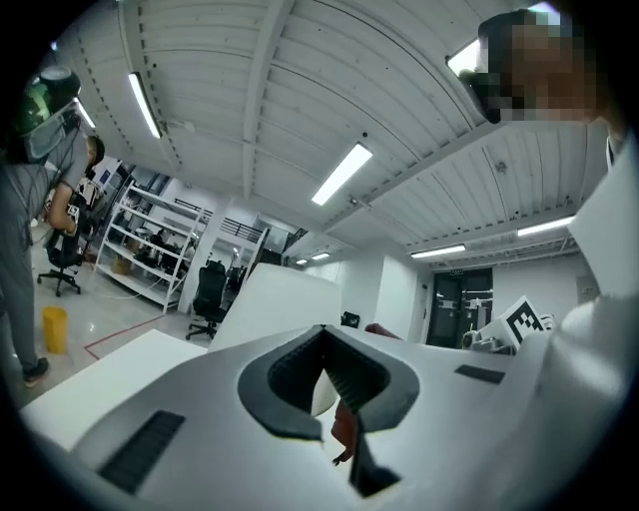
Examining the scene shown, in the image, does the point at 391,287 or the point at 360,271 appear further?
the point at 360,271

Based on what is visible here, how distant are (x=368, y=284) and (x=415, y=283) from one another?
148.3cm

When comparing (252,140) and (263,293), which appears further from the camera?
(252,140)

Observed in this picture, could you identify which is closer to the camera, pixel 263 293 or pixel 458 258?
pixel 263 293

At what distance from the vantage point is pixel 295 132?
1.630 meters

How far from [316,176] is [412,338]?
4555 mm

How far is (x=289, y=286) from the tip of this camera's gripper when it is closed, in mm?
90

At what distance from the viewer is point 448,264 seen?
3.384 meters

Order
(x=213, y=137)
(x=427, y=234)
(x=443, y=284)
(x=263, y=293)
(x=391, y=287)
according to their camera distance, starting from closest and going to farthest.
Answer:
(x=263, y=293), (x=213, y=137), (x=427, y=234), (x=391, y=287), (x=443, y=284)

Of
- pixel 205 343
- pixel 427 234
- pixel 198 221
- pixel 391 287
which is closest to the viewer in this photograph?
pixel 205 343

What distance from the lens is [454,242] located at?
254.0 centimetres

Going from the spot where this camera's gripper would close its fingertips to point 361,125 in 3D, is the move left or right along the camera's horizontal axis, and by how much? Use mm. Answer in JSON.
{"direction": "right", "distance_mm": 459}

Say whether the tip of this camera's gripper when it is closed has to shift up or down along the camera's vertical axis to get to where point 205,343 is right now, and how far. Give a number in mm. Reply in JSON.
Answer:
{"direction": "down", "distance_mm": 1193}

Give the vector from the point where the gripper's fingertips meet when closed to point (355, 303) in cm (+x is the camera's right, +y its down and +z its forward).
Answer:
(88.6, 120.0, 351.3)

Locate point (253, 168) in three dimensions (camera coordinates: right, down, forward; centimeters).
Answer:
(-123.2, -158.2, 240.9)

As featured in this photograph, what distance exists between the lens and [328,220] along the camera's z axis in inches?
141.46

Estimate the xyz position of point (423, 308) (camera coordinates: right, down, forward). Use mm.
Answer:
(3042, 1614, 3778)

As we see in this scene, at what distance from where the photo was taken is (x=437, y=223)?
2.487m

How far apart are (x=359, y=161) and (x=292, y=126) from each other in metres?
1.019

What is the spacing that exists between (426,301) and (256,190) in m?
5.543

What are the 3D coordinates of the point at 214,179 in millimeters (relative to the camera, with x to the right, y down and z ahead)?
(-2474, -1755, 2870)

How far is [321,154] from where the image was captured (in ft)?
6.213

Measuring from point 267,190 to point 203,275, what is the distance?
2130 mm

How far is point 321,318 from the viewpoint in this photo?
0.184 meters

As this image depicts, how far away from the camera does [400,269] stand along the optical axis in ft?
11.590

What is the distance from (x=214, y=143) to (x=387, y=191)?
2996 millimetres

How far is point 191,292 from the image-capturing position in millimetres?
2369
